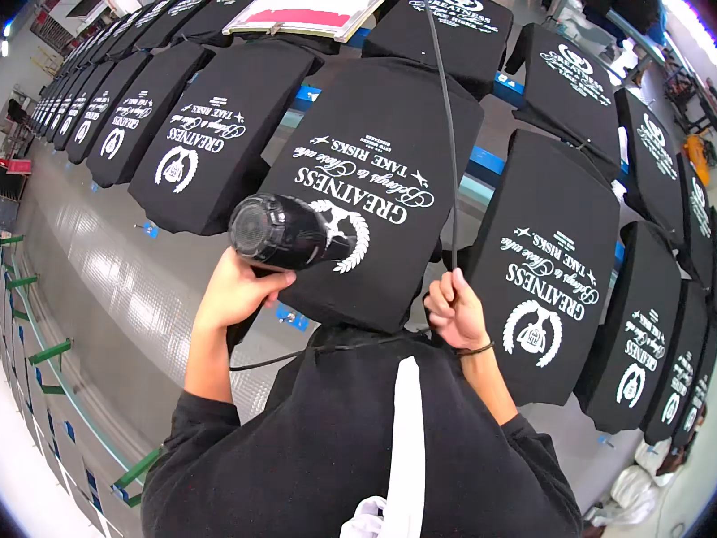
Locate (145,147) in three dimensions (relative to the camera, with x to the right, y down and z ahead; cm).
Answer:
(-71.8, -41.2, 65.6)

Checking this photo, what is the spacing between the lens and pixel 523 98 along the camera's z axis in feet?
2.05

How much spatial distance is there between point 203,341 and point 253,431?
0.13 metres

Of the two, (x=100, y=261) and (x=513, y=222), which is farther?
(x=100, y=261)

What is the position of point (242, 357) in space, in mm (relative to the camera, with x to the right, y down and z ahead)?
(-638, 487, 1373)

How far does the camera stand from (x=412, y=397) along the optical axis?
260 mm

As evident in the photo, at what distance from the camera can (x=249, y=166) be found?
658mm

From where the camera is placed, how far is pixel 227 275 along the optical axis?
29.1 cm

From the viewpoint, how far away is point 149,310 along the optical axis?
4.965 ft

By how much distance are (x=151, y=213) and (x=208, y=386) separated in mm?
622

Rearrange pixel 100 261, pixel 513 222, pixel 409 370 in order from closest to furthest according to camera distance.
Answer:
pixel 409 370
pixel 513 222
pixel 100 261

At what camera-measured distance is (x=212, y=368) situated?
287 mm

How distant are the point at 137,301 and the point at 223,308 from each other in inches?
76.17

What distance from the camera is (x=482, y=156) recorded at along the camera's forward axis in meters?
0.63

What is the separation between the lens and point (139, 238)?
1554 millimetres

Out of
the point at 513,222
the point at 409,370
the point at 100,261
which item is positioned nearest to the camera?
the point at 409,370

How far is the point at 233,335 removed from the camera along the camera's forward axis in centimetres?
33.3

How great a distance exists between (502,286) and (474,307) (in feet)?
0.71

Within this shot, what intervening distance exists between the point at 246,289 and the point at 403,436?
0.735ft

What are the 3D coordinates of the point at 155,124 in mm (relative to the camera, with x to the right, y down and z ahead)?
(-703, -503, 666)

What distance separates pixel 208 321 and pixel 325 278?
302mm
